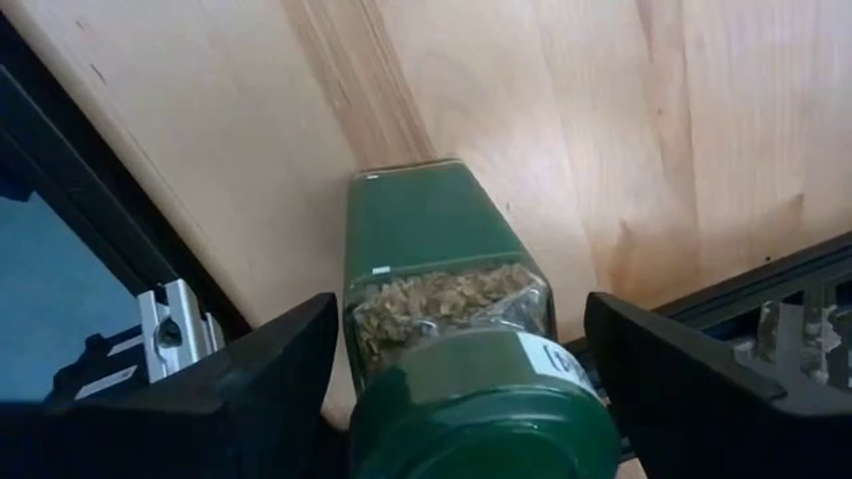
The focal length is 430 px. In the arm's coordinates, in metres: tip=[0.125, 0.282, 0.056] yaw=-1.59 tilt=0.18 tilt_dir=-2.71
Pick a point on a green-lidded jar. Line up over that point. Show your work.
Green-lidded jar: pixel (453, 319)
Spot straight below the gripper: (441, 204)
Offset right in the picture ≈ -0.007 m, ignoring height (the point only appears right of the landing spot because of the viewpoint)
Offset up in the picture ≈ 0.015 m, ignoring height (the point only appears below the landing spot because of the viewpoint)
Picture right, in the arm's axes = (cos(yaw), sin(yaw)) = (cos(-1.59), sin(-1.59)) = (-0.019, -1.000)
Picture up, in the arm's axes = (-sin(yaw), cos(yaw)) = (1.000, -0.019)
Move = offset right · picture right + offset up · picture up = -0.007 · (-0.019, -1.000) + 0.015 · (1.000, -0.019) = (0.015, 0.007) m
New position = tip + move = (0.125, 0.282) + (0.015, 0.007) = (0.140, 0.289) m
Distance to move = √(0.015² + 0.007²) = 0.017 m
Already lined up (within 0.02 m)? 0.017 < 0.02, so yes
